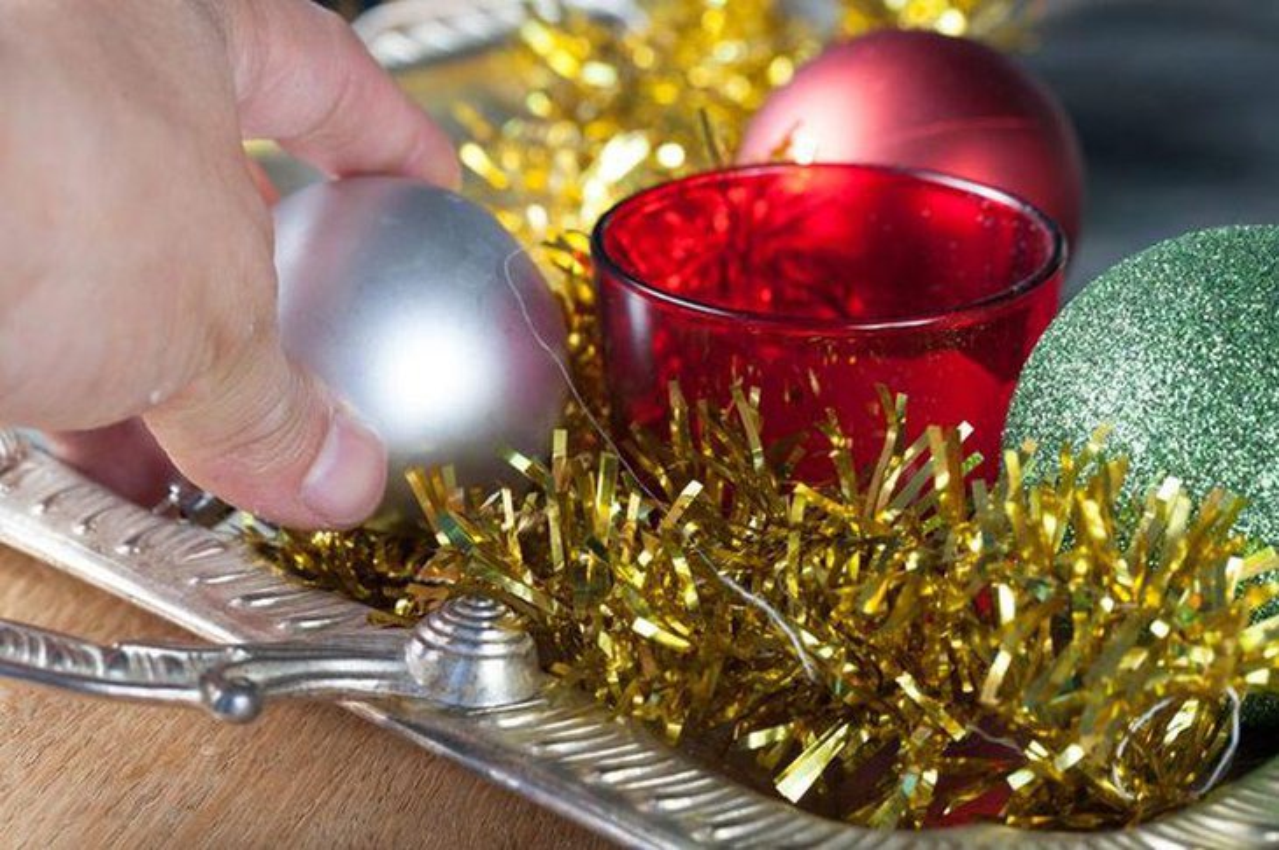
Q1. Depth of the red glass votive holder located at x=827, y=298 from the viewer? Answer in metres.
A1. around 0.453 metres

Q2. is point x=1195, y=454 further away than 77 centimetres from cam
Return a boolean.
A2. false

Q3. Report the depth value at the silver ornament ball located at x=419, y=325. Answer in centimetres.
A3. around 40.7 centimetres

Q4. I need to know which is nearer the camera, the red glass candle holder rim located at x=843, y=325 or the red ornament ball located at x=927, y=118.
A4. the red glass candle holder rim

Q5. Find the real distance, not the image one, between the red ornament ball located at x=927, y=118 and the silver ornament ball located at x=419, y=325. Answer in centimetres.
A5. around 12.7 centimetres

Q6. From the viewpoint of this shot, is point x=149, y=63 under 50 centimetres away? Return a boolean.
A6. true

